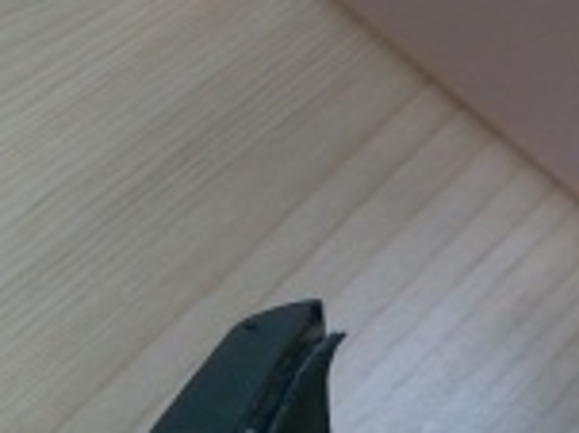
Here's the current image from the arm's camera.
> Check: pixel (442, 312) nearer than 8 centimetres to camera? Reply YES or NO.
NO.
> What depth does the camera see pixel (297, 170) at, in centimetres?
18.9 centimetres.
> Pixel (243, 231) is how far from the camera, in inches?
7.3 inches.
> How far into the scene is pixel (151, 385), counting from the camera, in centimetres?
17.4 centimetres.
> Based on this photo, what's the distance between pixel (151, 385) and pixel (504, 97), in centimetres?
9.2 centimetres.
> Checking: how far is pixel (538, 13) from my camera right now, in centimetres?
14.1 centimetres.
